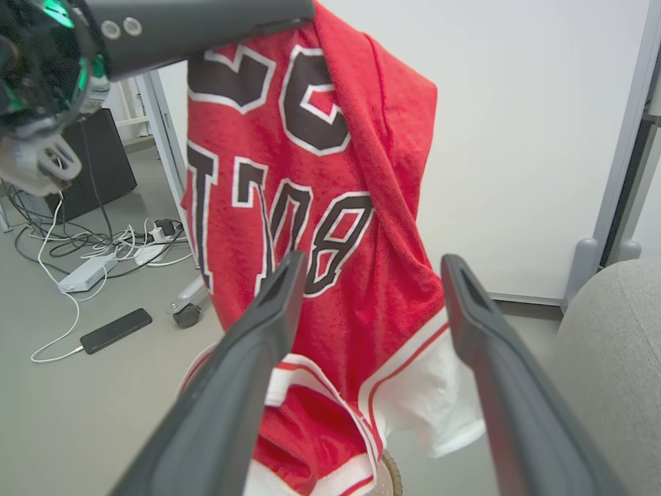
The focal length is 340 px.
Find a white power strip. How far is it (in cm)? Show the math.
Pixel: (80, 280)
Edges: (65, 292), (113, 255)
Size in the image = √((113 − 65)² + (292 − 255)²) = 61 px
Physical size ≈ 20.4 cm
Depth = focal length × physical size ÷ size in the image = 340 × 20.4 ÷ 61 = 113.7 cm
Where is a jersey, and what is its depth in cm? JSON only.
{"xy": [313, 107], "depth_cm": 14.2}
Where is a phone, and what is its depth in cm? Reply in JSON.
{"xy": [127, 324], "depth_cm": 87.5}
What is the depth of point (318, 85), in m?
0.141
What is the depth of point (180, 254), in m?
1.204
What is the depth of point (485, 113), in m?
0.623
